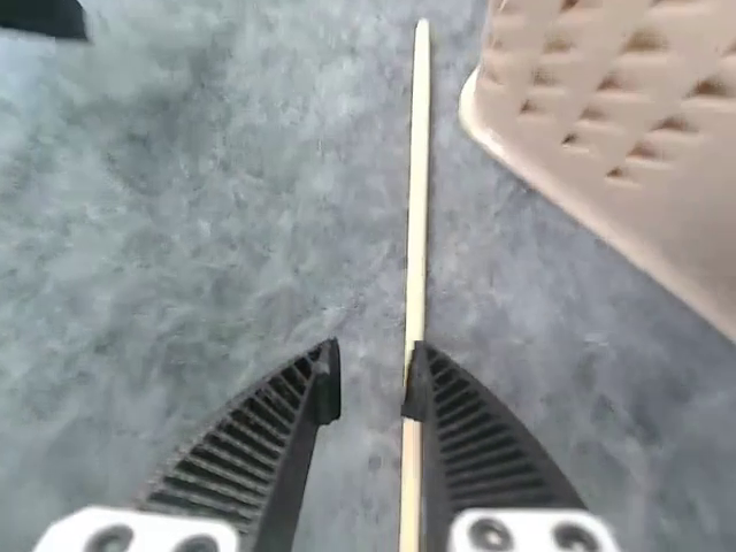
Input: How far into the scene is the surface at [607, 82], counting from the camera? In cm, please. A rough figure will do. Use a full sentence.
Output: From the viewpoint of this photo, the surface at [607, 82] is 12 cm away.
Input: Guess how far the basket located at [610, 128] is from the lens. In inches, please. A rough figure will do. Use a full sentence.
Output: The z-distance from the camera to the basket located at [610, 128] is 5 in.
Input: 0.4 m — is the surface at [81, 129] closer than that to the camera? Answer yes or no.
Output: yes
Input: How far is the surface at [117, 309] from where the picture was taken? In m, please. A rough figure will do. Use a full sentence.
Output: The distance between the lens and the surface at [117, 309] is 0.18 m.
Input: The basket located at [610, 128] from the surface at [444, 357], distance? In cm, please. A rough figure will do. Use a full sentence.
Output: The vector from the basket located at [610, 128] to the surface at [444, 357] has a length of 7 cm.
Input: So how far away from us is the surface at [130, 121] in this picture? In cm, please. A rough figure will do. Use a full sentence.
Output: The estimated depth of the surface at [130, 121] from the camera is 19 cm.
